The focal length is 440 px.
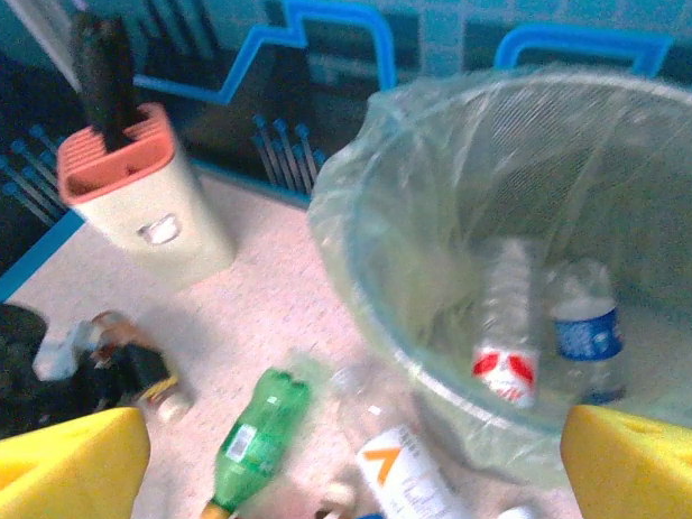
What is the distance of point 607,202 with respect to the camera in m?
0.367

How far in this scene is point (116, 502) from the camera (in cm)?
8.2

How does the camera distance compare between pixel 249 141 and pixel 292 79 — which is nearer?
pixel 292 79

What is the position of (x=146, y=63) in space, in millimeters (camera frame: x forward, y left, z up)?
(642, 292, 287)

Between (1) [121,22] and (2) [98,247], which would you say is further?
(2) [98,247]

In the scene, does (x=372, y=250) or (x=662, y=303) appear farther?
(x=662, y=303)

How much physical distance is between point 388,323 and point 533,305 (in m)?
0.242

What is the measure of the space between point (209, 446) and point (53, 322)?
1.073 feet

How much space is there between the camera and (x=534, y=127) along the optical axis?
342 mm

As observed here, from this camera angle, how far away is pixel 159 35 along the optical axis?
579 mm

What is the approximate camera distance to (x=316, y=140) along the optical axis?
583mm

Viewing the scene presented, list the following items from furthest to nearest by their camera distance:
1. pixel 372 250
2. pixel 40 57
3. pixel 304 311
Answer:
pixel 40 57, pixel 304 311, pixel 372 250

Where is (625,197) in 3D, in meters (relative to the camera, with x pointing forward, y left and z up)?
(0.354, -0.227, 0.050)

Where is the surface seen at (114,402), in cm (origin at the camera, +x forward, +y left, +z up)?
(46.8, 25.0, -15.5)

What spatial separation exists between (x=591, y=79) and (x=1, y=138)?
0.772m

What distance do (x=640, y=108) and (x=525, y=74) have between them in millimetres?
82

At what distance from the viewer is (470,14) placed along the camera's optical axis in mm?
358

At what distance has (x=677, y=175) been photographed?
0.310 meters

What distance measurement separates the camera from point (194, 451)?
0.491 meters

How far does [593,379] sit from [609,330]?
5.3 centimetres

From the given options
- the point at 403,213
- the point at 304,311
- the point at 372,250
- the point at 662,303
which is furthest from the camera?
the point at 304,311

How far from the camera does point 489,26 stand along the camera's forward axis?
0.358 meters
